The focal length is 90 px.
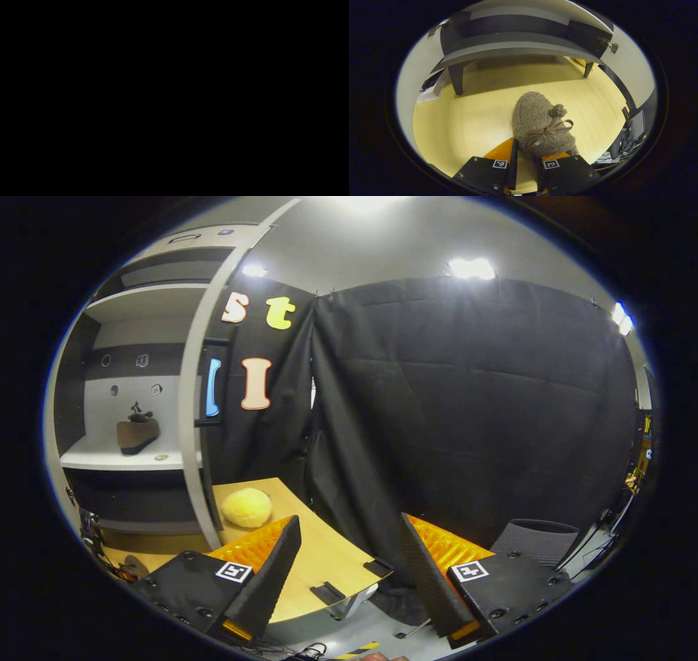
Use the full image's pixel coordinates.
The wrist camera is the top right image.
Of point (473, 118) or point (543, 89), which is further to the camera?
point (543, 89)

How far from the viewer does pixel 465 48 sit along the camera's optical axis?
0.375 feet

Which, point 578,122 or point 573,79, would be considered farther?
point 573,79

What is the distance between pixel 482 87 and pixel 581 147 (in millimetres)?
320

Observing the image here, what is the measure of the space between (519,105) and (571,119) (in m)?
0.145

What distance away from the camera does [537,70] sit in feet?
0.945

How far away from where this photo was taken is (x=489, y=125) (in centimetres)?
16.5

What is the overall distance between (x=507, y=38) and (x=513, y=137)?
0.246 metres

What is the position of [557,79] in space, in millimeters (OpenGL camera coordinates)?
(112, 73, -274)

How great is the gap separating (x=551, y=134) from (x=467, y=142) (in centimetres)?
16.5

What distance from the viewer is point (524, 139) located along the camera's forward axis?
0.107 meters

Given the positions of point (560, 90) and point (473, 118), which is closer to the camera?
point (473, 118)

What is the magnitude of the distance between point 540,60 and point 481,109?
31.6 centimetres

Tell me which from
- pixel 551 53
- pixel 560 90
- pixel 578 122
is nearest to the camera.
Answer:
pixel 551 53

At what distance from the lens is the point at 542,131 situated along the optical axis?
0.339 feet

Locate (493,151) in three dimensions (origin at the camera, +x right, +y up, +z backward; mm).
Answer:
(-40, -79, -89)

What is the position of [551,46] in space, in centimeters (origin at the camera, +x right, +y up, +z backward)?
(5.9, 12.8, -14.7)

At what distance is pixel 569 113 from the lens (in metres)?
0.204

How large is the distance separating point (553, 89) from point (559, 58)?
264 mm

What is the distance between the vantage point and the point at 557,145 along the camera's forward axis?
88mm

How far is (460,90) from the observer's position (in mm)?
183

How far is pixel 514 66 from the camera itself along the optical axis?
290 mm

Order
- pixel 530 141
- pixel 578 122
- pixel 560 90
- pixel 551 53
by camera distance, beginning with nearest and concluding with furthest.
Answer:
pixel 530 141 → pixel 551 53 → pixel 578 122 → pixel 560 90
